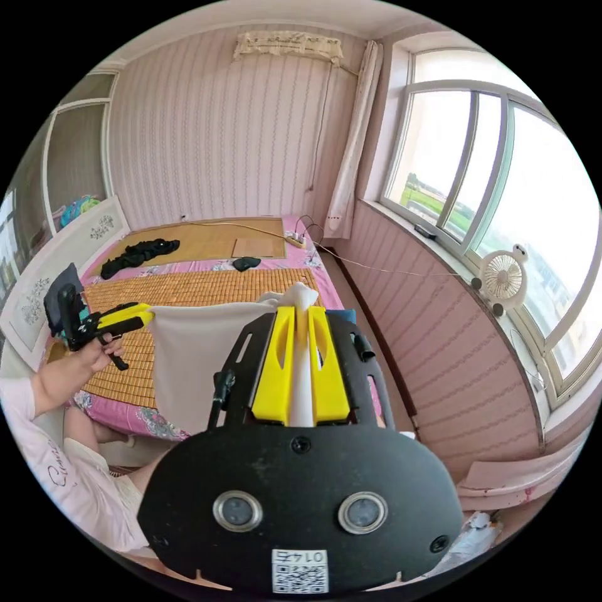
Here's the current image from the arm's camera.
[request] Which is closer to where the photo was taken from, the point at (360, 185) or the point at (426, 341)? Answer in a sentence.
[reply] When the point at (360, 185) and the point at (426, 341) are compared by distance to the camera, the closer is the point at (426, 341).
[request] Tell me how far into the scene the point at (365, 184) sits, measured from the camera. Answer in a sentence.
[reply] The z-distance from the camera to the point at (365, 184) is 4.3ft.
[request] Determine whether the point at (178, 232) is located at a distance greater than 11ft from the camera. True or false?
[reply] false
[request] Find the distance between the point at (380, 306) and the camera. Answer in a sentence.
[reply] The range from the camera to the point at (380, 306) is 4.5ft.
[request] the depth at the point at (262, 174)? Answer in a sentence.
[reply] The point at (262, 174) has a depth from the camera of 4.9ft.
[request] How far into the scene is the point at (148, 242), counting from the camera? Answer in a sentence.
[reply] The photo places the point at (148, 242) at a depth of 3.9ft.
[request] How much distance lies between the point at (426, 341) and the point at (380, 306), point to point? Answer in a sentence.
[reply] The distance of the point at (426, 341) from the point at (380, 306) is about 1.7ft.
